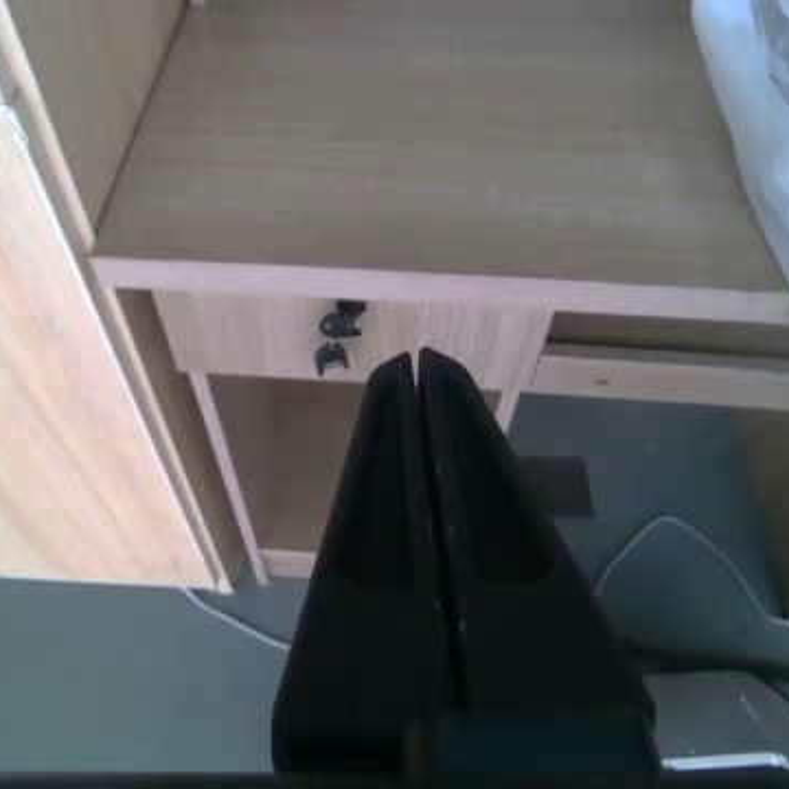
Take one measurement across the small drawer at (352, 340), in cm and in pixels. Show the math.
True size ≈ 27.3 cm
Opposite edges: (167, 331), (539, 350)
Size in the image = √((539 - 167)² + (350 - 331)²) = 372 px
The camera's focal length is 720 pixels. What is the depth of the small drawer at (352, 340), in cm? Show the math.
Distance from the camera = focal length · true size / size in the image = 720 · 27.3 / 372 = 52.8 cm
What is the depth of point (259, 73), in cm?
56.4
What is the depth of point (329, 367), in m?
0.516
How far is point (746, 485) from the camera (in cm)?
112.2
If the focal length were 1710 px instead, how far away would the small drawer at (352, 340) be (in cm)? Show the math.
Distance from the camera = focal length · true size / size in the image = 1710 · 27.3 / 372 = 125.5 cm
